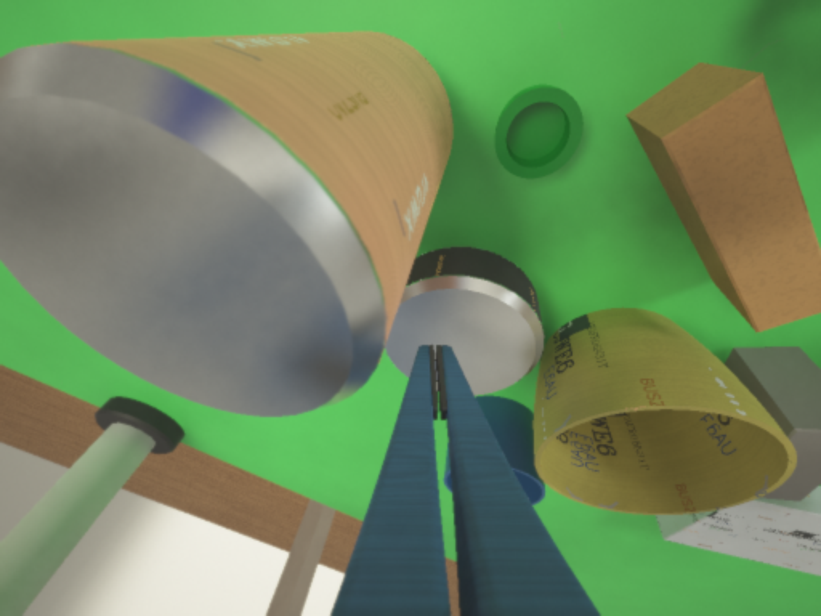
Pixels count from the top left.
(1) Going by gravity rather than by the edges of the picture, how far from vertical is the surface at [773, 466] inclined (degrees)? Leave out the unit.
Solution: 1
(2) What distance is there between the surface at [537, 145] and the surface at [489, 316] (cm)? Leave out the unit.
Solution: 7
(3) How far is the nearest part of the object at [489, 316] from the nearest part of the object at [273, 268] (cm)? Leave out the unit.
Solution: 3
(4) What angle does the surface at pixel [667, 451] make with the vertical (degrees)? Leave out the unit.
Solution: 8
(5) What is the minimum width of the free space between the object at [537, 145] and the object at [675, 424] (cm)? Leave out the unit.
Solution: 8
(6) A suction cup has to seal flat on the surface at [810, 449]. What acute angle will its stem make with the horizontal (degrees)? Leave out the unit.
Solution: 90
